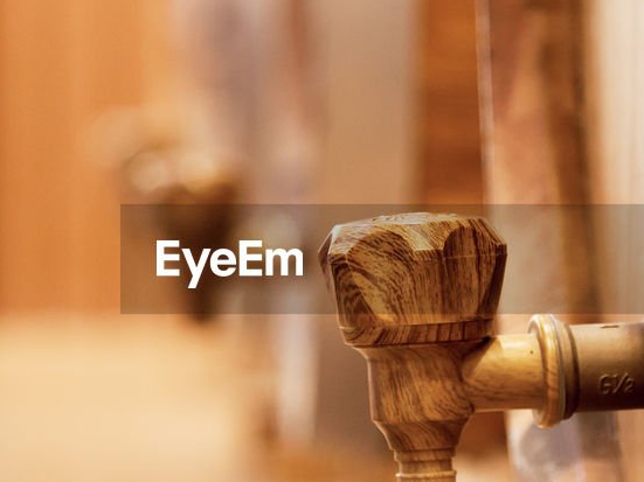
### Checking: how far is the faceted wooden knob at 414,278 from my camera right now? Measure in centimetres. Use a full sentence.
Relative to the camera, the faceted wooden knob at 414,278 sits at a depth of 50.8 cm.

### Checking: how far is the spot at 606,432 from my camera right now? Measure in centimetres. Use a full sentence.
Relative to the camera, the spot at 606,432 sits at a depth of 59.7 cm.

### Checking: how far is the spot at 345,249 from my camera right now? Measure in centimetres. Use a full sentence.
Relative to the camera, the spot at 345,249 sits at a depth of 50.6 cm.

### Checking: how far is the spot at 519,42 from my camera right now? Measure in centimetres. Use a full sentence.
Relative to the camera, the spot at 519,42 sits at a depth of 62.2 cm.

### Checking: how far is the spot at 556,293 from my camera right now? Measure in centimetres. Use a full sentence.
Relative to the camera, the spot at 556,293 sits at a depth of 60.5 cm.

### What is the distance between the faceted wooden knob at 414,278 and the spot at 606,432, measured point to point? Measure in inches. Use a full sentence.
The straight-line distance between the faceted wooden knob at 414,278 and the spot at 606,432 is 4.6 in.

